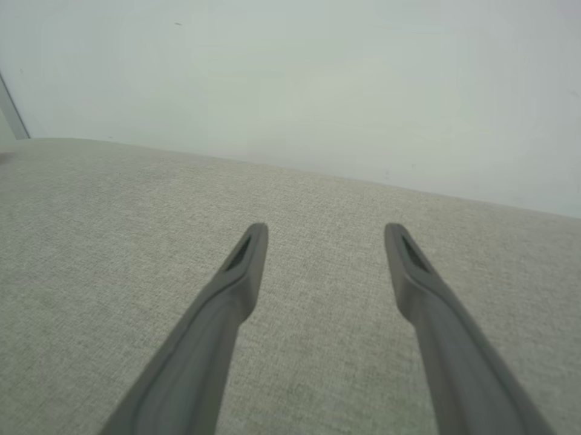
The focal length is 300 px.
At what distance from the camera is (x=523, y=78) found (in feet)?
1.14

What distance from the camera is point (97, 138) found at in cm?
76.8

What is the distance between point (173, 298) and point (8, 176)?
1.094 ft

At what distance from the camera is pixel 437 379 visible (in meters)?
0.06

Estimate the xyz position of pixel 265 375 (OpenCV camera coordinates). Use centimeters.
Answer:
(-1.2, 7.6, 14.3)

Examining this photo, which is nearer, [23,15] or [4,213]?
[4,213]

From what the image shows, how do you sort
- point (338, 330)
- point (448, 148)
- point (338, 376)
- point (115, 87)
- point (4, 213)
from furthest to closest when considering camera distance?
point (115, 87), point (448, 148), point (4, 213), point (338, 330), point (338, 376)

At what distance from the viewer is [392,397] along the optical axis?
130 millimetres

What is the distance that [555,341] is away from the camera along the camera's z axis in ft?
0.47

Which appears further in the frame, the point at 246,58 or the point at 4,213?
the point at 246,58

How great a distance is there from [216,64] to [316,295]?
489 millimetres

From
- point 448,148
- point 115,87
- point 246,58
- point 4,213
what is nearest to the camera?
point 4,213

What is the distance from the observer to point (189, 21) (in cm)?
50.8

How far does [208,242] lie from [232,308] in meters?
0.16

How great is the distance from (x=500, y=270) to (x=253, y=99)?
47.0cm

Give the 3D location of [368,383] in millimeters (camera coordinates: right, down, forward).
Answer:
(37, 79, 136)

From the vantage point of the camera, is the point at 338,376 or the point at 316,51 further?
the point at 316,51

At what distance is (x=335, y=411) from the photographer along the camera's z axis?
128 mm

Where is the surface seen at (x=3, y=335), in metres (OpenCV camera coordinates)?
(-0.158, 0.065, 0.172)

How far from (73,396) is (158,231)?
0.13 m

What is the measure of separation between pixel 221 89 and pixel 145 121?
0.23 m

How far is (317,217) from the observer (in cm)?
26.1

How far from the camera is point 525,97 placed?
1.171 feet
